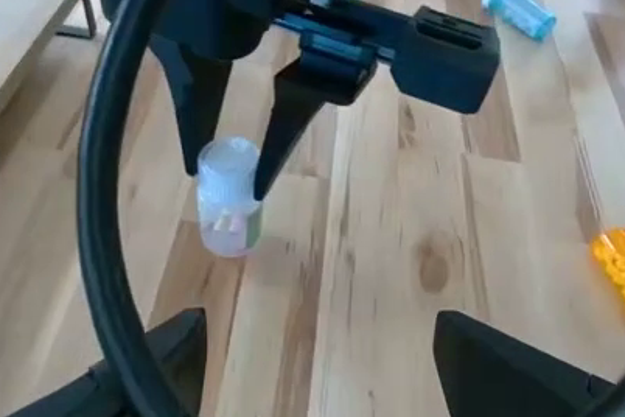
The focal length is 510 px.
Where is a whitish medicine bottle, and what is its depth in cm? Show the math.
Location: (227, 210)
Endpoints: (196, 196), (254, 196)
Apparent span = 254 − 196 = 58 px
Physical span ≈ 3.0 cm
Distance = focal length × physical span ÷ apparent span = 510 × 3.0 ÷ 58 = 26.4 cm
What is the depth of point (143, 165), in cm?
32.1
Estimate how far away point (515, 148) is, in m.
0.36
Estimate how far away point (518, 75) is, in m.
0.41
